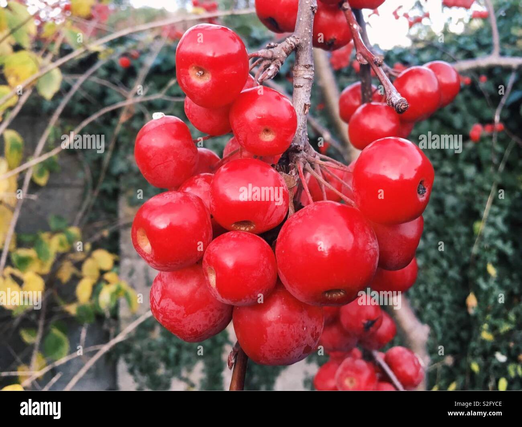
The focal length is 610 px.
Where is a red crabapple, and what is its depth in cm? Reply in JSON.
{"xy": [327, 253], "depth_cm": 16.3}
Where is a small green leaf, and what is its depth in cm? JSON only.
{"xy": [56, 345], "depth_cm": 38.4}
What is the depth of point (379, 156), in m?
0.166
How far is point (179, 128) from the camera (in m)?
0.177
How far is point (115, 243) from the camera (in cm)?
48.5
